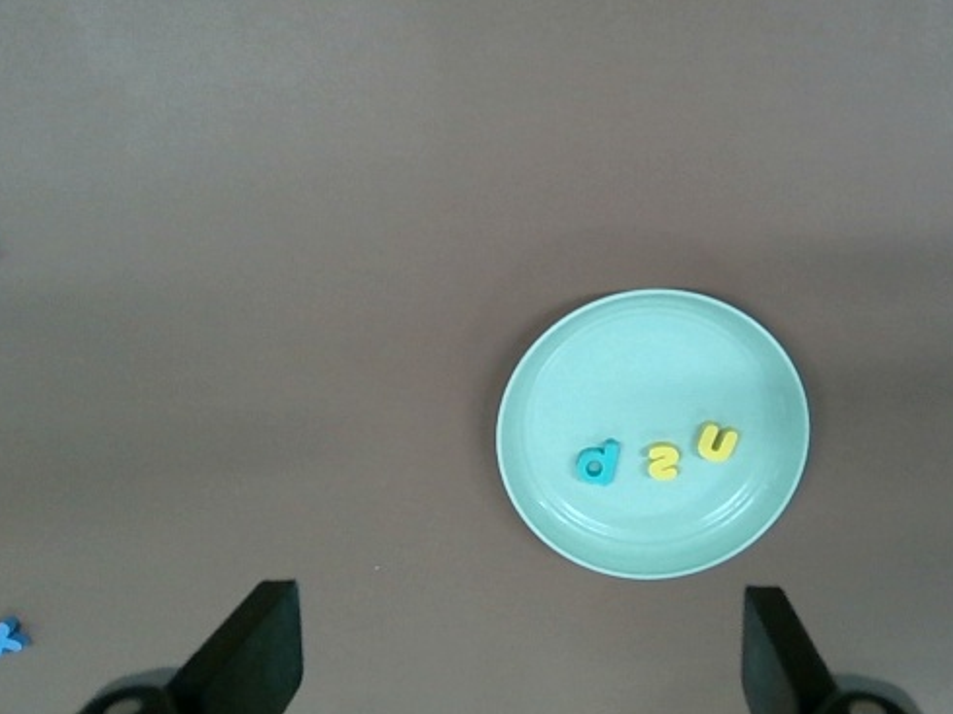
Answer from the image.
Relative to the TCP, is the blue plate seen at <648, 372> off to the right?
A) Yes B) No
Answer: A
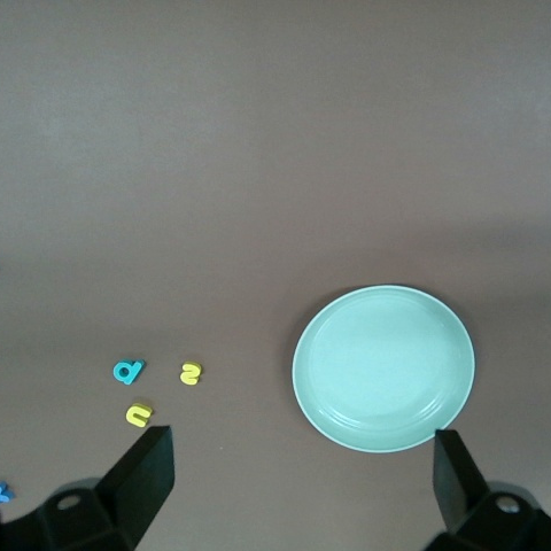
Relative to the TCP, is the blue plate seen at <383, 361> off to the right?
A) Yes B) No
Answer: A
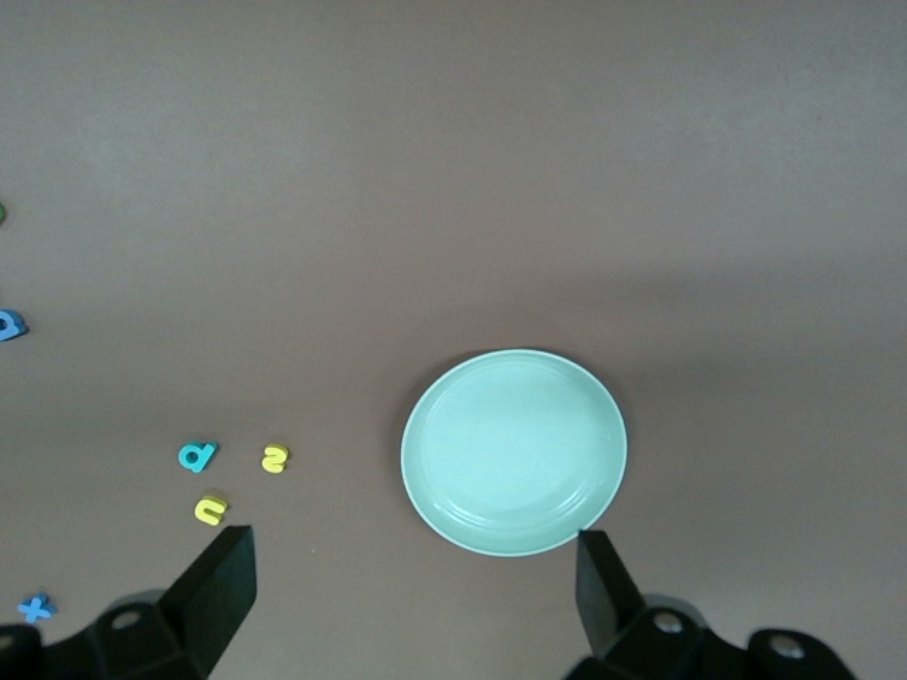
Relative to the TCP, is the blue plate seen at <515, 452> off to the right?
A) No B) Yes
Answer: B
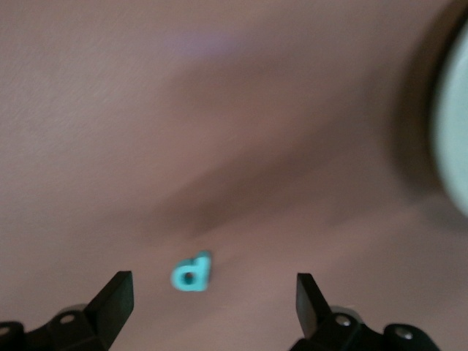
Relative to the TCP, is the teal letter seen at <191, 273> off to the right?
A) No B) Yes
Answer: A
